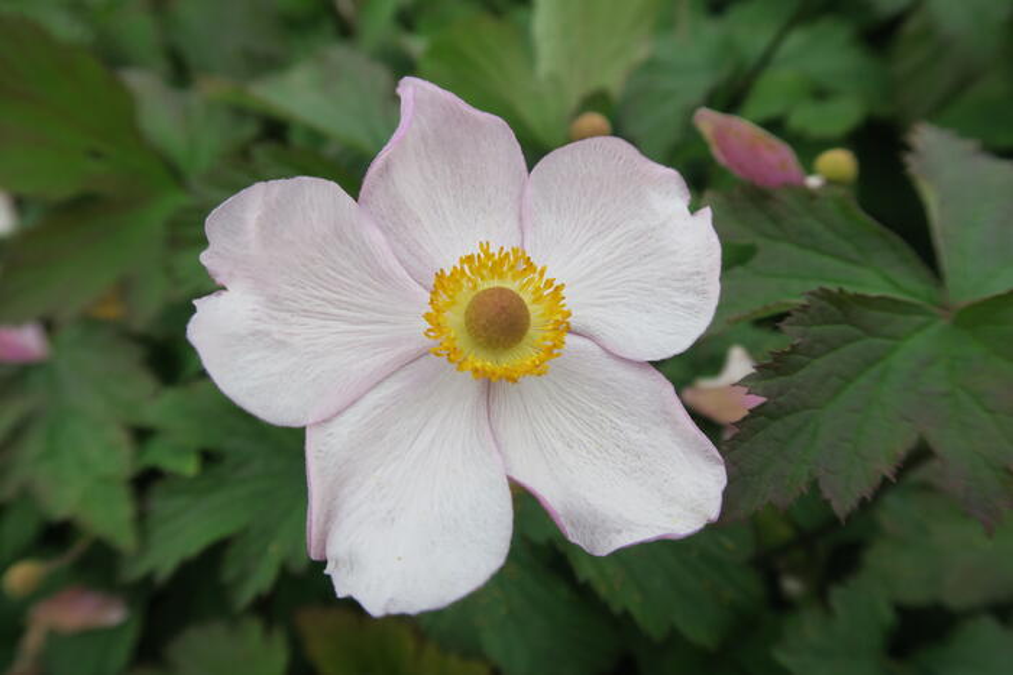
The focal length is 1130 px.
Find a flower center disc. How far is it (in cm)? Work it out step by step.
Position in the image: (497, 315)
Opposite edges: (431, 293), (565, 339)
Size in pixels = sqrt((565 - 431)^2 + (339 - 293)^2) = 142 px
Physical size ≈ 1.9 cm
Distance from the camera = focal length * physical size / size in pixels = 1130 * 1.9 / 142 = 15.1 cm
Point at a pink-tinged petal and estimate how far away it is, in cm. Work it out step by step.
Position in the image: (408, 493)
Opposite edges: (394, 611), (426, 357)
Size in pixels = sqrt((426 - 394)^2 + (611 - 357)^2) = 256 px
Physical size ≈ 3.1 cm
Distance from the camera = focal length * physical size / size in pixels = 1130 * 3.1 / 256 = 13.7 cm
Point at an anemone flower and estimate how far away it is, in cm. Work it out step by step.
Position in the image: (471, 348)
Opposite edges: (197, 300), (714, 448)
Size in pixels = sqrt((714 - 197)^2 + (448 - 300)^2) = 538 px
Physical size ≈ 6.7 cm
Distance from the camera = focal length * physical size / size in pixels = 1130 * 6.7 / 538 = 14.1 cm
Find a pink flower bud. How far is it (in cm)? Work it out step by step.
Position in the image: (748, 149)
Opposite edges: (693, 115), (803, 183)
Size in pixels = sqrt((803 - 693)^2 + (183 - 115)^2) = 129 px
Physical size ≈ 1.9 cm
Distance from the camera = focal length * physical size / size in pixels = 1130 * 1.9 / 129 = 16.6 cm
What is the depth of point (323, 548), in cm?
13.6
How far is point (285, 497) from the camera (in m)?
0.193
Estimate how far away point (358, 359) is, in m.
0.144
